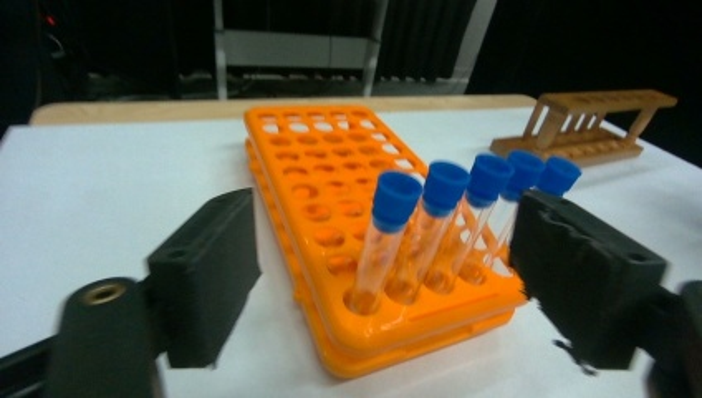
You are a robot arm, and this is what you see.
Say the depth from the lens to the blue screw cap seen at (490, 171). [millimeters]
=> 151 mm
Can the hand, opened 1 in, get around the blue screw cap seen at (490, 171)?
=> Yes
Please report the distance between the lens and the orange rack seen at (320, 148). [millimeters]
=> 284 mm
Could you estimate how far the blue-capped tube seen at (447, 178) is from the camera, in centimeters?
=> 14.3 cm
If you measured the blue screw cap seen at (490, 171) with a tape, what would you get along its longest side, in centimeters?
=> 2.2 cm
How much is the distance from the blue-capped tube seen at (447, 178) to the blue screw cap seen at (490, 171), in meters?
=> 0.022 m
